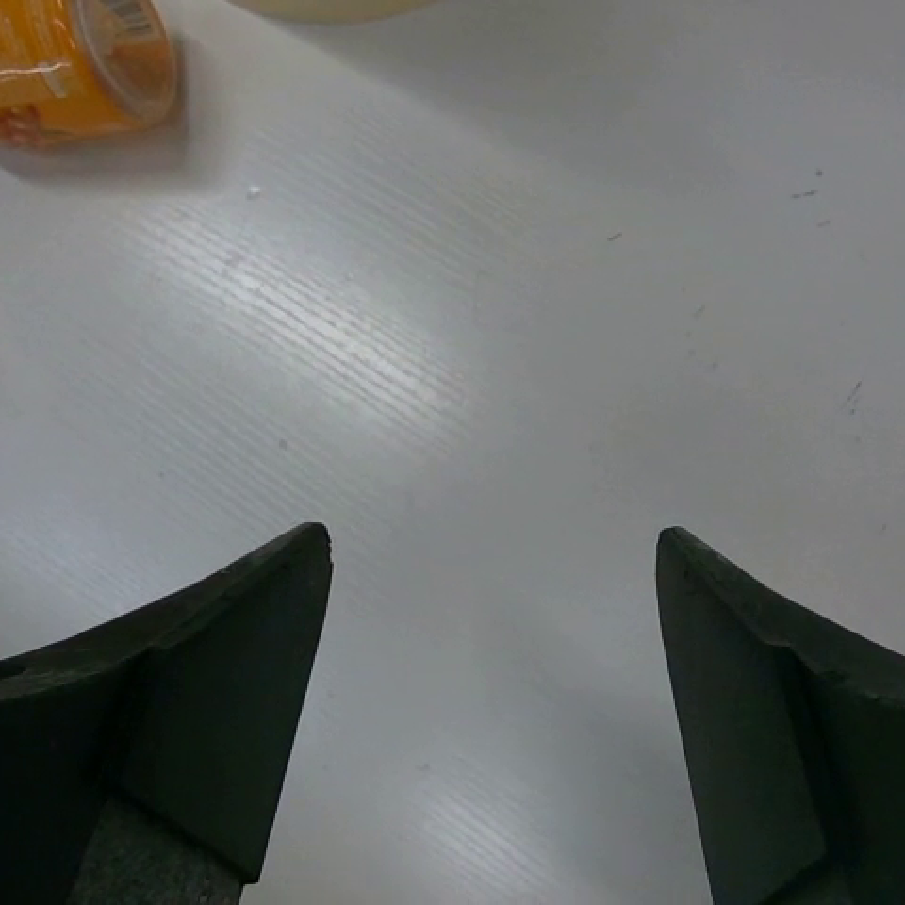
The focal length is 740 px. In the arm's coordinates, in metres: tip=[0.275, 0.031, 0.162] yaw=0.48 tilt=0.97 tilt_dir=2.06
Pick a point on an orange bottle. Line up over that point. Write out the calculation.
Orange bottle: pixel (31, 65)
Spot straight below the gripper: (511, 532)
Error right in the picture ≈ -0.170 m
Error up in the picture ≈ 0.164 m
Picture right, in the arm's axes = (cos(yaw), sin(yaw)) = (cos(0.48), sin(0.48)) = (0.887, 0.462)
Picture up, in the arm's axes = (-sin(yaw), cos(yaw)) = (-0.462, 0.887)
Move = error right * picture right + error up * picture up = -0.170 * (0.887, 0.462) + 0.164 * (-0.462, 0.887) = (-0.227, 0.067) m
New position = tip + move = (0.275, 0.031) + (-0.227, 0.067) = (0.048, 0.098) m
Length of the move = sqrt((-0.227)^2 + 0.067^2) = 0.237 m
Lined up to begin with (within 0.02 m)? 0.237 >= 0.02, so no
